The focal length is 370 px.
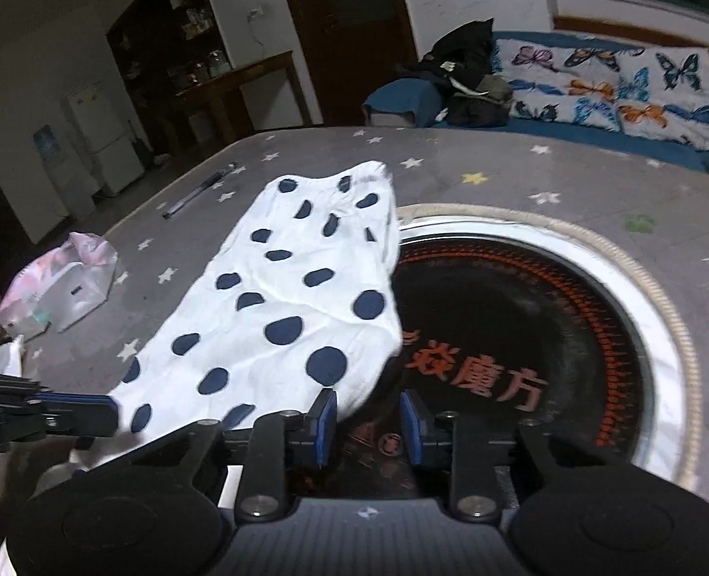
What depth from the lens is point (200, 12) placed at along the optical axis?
2.45 m

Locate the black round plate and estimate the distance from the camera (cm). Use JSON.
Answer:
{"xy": [517, 322], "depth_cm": 20.0}

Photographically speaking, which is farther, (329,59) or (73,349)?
(329,59)

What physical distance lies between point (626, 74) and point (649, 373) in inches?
65.06

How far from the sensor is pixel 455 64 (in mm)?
1322

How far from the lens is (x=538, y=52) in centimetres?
127.6

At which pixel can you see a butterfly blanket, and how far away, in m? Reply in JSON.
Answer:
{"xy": [617, 88], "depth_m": 1.114}

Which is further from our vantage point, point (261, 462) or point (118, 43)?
point (118, 43)

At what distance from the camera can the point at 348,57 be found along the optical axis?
2173mm

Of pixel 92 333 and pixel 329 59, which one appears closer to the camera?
pixel 92 333

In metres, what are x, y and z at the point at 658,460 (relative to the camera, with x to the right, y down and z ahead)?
(0.136, 0.075, 0.110)

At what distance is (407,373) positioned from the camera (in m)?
0.20

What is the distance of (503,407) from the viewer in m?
0.16

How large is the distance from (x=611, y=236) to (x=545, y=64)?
155.8 cm

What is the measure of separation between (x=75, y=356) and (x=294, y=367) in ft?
0.89

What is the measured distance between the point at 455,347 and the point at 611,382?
3.54 inches

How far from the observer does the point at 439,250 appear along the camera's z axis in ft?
0.87

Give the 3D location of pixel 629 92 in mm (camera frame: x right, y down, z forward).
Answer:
(1148, -860, 1086)

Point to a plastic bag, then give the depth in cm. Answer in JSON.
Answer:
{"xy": [64, 282], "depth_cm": 31.2}

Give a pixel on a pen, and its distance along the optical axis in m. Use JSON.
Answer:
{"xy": [201, 189], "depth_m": 0.508}

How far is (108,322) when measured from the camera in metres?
0.31
